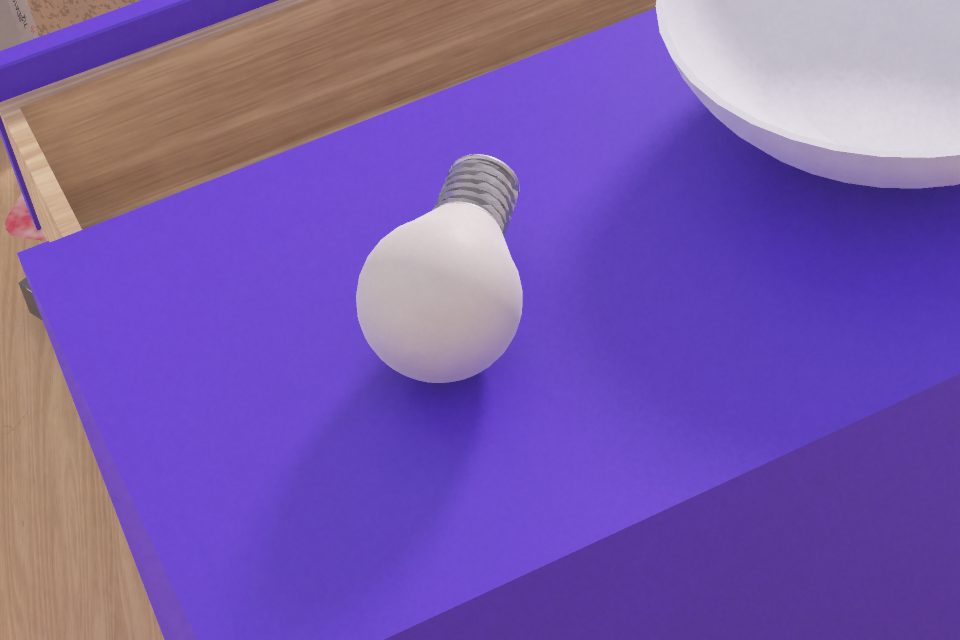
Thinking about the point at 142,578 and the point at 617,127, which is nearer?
the point at 617,127

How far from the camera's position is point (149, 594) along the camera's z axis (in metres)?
0.805

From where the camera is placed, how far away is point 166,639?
83.0 centimetres

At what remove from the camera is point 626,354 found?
62.0cm

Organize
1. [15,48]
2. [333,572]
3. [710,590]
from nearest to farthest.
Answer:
[333,572], [710,590], [15,48]

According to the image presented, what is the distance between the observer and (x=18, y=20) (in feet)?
3.912

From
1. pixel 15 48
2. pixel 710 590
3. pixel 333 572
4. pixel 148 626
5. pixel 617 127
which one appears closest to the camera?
pixel 333 572

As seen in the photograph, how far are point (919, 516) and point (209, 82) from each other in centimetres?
36.9

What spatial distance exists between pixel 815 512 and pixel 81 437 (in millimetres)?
561

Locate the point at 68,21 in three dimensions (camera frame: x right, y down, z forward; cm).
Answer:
(-24.3, -17.6, 111.5)

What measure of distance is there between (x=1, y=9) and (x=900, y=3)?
0.655 metres

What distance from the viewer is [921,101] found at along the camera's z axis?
687mm

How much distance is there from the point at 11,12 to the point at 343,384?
2.125 feet

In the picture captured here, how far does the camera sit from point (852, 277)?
63.4 cm

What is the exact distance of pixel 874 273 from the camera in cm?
63.5

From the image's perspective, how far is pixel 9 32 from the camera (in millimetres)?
1195

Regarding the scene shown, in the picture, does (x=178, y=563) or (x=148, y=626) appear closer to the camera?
(x=178, y=563)

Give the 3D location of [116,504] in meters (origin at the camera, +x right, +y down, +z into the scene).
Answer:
(-0.144, 0.073, 0.748)

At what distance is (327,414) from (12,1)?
659mm

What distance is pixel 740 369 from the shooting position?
611mm

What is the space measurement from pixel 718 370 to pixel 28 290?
61.2 cm

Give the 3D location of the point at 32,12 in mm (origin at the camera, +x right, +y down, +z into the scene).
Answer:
(-267, -184, 1128)

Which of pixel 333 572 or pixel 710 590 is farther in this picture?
pixel 710 590
